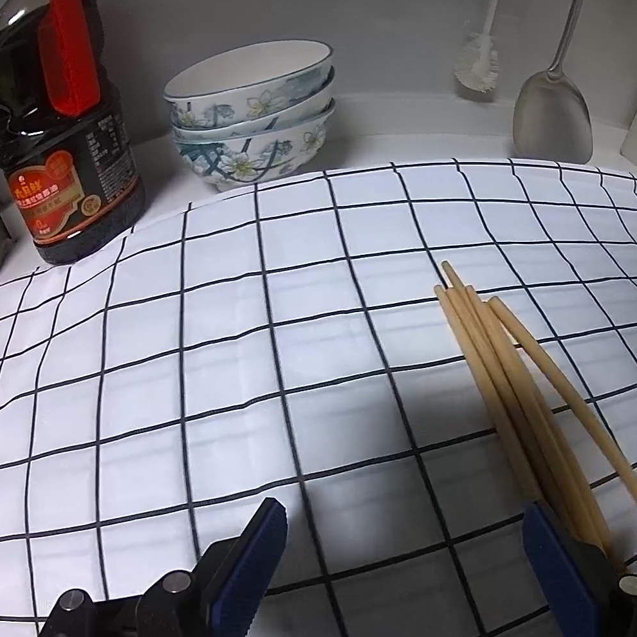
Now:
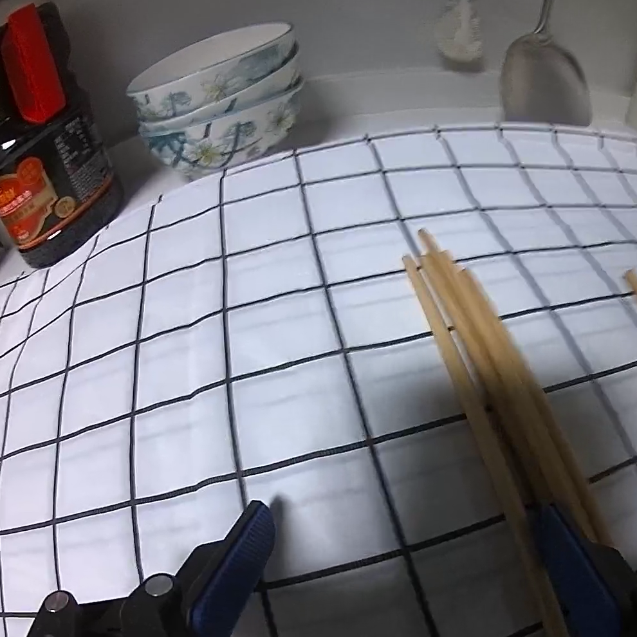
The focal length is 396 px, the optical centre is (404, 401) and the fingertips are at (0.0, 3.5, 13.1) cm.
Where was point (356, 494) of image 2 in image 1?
[406, 496]
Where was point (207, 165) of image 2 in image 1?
[240, 178]
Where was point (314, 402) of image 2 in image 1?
[365, 415]
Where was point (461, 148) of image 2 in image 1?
[478, 182]
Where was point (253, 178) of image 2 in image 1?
[288, 196]
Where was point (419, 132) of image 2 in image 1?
[440, 163]
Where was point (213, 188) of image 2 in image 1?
[248, 202]
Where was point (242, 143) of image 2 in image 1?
[278, 160]
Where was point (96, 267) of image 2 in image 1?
[128, 271]
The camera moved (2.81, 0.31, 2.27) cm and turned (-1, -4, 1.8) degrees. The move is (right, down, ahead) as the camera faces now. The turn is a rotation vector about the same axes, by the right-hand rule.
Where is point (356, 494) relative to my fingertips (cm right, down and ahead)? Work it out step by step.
In image 1: (406, 496)
Lens distortion: small
With the camera's turn undone = (406, 496) rotated by (1, 4, -1.8) degrees = (437, 488)
Parallax in x = 437 - 356 = 81 px
Pixels from centre = 437 - 404 = 33 px
Depth = (focal length * move right - pixels from centre * move ahead) / parallax = (396 * 2.81 - 33 * 2.27) / 81 = (1112.76 - 74.91) / 81 = 1037.85 / 81 = 12.8 cm
Right of the camera = (x - centre x) * depth / focal length = (356 - 404) * 12.8 / 396 = -1.6 cm
Down from the camera = (y - centre y) * depth / focal length = (494 - 401) * 12.8 / 396 = 3.0 cm
From the fingertips = (right, down, depth) - fingertips = (-1.6, 3.0, 12.8) - (0.0, 3.5, 13.1) = (-1.6, -0.5, -0.3) cm
Between the fingers? yes
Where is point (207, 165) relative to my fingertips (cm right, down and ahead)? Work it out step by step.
In image 1: (240, 178)
Lens distortion: too large to triangulate
Depth ≈ 19.4 cm
Right of the camera ≈ -12.5 cm
Down from the camera ≈ -15.0 cm
From the fingertips = (right, down, depth) - fingertips = (-12.5, -15.0, 19.4) - (0.0, 3.5, 13.1) = (-12.5, -18.5, 6.3) cm
Between the fingers? no
